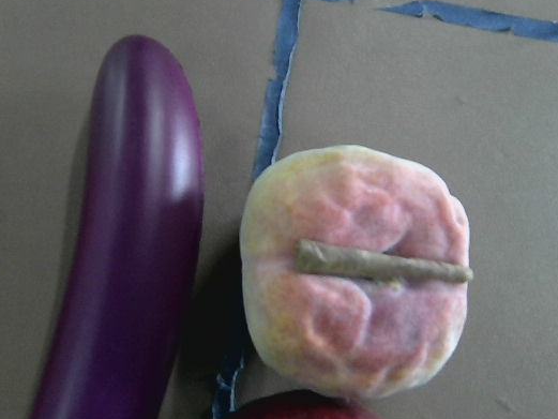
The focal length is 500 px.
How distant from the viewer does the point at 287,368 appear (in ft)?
0.455

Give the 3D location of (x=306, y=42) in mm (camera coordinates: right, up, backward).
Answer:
(12, 74, -220)

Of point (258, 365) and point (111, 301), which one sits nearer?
point (111, 301)

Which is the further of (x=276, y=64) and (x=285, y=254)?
(x=276, y=64)

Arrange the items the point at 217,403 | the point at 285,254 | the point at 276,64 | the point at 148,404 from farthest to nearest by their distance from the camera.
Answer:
the point at 276,64 > the point at 217,403 > the point at 148,404 > the point at 285,254

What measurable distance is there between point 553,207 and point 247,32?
0.153m

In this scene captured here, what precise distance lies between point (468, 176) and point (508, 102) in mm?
41

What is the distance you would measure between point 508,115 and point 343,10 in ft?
0.287

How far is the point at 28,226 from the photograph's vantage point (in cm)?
19.1

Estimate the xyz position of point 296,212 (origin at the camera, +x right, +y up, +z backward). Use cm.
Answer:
(0.5, -0.1, -13.6)

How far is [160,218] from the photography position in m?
0.162

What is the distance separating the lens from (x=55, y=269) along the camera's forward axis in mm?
189

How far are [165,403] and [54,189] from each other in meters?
0.094

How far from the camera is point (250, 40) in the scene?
21.7 centimetres

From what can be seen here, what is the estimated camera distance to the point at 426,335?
0.458ft

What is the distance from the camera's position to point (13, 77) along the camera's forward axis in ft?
0.663

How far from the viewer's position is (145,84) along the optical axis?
17.5 centimetres

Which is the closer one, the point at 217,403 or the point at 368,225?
the point at 368,225

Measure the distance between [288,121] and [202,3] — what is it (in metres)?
0.066

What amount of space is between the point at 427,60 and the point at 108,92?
140 millimetres

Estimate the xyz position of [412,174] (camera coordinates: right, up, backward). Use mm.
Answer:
(38, 10, -144)

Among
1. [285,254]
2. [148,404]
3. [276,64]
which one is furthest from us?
[276,64]

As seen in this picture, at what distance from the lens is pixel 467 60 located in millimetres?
227
